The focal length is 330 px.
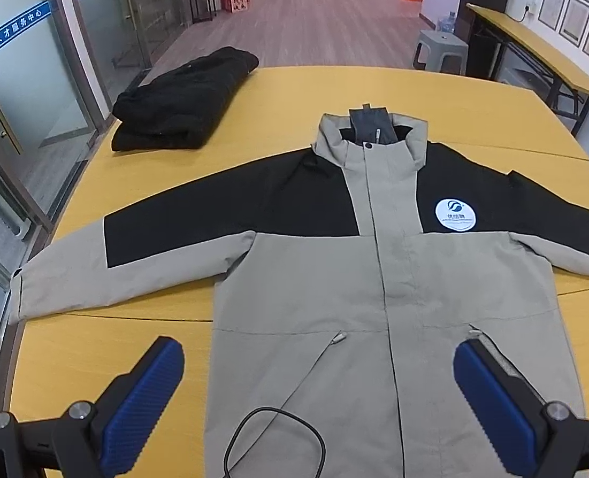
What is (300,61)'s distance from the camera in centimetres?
240.3

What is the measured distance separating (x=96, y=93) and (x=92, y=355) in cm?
217.0

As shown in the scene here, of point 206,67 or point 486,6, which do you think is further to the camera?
point 486,6

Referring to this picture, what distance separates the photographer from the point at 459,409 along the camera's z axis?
1.141 feet

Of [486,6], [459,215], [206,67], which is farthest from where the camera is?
[486,6]

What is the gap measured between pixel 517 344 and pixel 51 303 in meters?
0.785

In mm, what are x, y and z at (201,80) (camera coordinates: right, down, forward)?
(-242, -402, 741)

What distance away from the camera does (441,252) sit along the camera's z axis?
0.492 metres

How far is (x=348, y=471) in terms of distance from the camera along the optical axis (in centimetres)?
31.8

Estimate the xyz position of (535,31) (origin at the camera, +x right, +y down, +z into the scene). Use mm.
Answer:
(1695, -1543, 1528)

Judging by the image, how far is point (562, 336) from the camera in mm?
385

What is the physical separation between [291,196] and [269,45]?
272.4 cm

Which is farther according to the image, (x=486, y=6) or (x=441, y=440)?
(x=486, y=6)

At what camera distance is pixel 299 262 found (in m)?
0.494

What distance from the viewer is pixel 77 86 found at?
5.492 feet

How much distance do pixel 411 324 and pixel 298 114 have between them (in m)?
0.555

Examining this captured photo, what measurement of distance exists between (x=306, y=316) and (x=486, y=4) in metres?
2.829

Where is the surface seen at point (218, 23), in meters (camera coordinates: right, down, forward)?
(-0.951, -2.556, 3.219)

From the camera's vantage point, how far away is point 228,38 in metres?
2.855

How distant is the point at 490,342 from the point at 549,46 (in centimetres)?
224.9

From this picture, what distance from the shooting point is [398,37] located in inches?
109.88

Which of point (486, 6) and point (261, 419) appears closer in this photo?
point (261, 419)

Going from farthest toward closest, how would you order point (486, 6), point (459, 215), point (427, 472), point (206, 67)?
point (486, 6) > point (206, 67) > point (459, 215) > point (427, 472)
